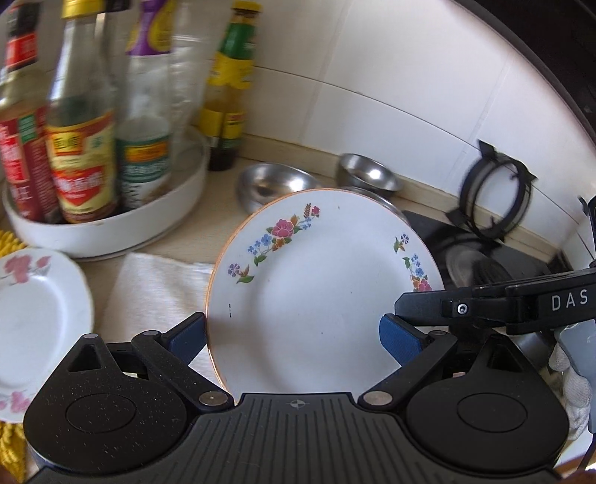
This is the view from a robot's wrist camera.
1. Depth reading at point (249, 170)? Use a full sentence.
The distance from the camera to point (249, 170) is 33.2 cm.
2. how far away is point (218, 193) from point (313, 77)
Use a full sentence.
The real-world distance between point (313, 77) and point (218, 193) is approximately 23.4 cm.
3. Between point (230, 287) and point (218, 193), which is nearer the lens? Use a full sentence.
Of point (218, 193) and point (230, 287), the lower depth value goes to point (230, 287).
4. How far is point (199, 114) located from point (249, 170)? Use a full sentence.
Point (249, 170) lies at a distance from point (199, 114) of about 12.5 cm.
5. When you look at this picture and think about how far things are from the camera, which would you say is nearer, point (199, 114) or point (410, 280)? Use a full sentence.
In this photo, of point (199, 114) and point (410, 280), the one closer to the camera is point (410, 280).
6. Depth estimate for point (313, 77), please. Use a full sentence.
The camera's distance to point (313, 77) comes out to 37.7 cm.
7. Is point (474, 44) less than 16 cm out from the lens? Yes or no?
no
